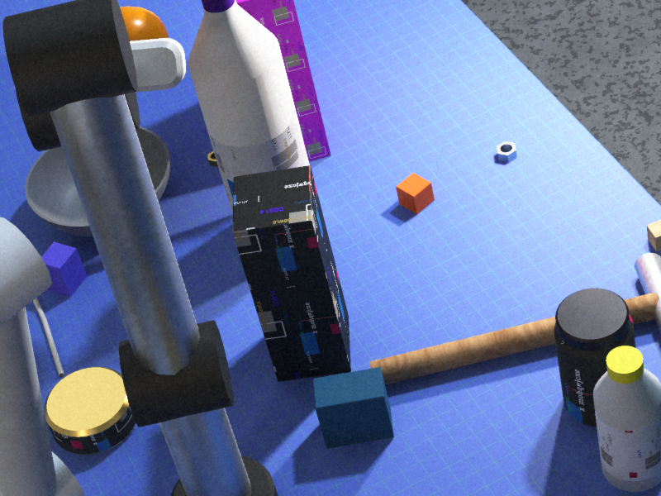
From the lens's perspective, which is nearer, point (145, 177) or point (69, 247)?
point (145, 177)

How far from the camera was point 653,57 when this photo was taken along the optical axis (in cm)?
318.0

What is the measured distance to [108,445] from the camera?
1.723 meters

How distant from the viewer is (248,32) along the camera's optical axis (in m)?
1.702

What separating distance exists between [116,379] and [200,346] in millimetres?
288

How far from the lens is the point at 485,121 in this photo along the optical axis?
1.960 meters

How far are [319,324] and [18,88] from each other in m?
0.491

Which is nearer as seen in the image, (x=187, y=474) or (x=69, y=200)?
(x=187, y=474)

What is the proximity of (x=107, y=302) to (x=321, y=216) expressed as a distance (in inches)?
11.68

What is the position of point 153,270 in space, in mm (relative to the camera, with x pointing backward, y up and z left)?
(-1413, -17, 136)

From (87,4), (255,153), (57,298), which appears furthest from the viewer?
(57,298)

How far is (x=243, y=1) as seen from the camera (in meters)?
1.807

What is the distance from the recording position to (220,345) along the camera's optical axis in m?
1.515

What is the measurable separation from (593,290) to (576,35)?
67.71 inches

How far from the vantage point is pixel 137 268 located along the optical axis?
4.614ft

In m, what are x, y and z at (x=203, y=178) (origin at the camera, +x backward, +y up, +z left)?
(-1.975, 0.074, 0.136)

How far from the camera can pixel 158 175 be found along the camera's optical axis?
196.2cm
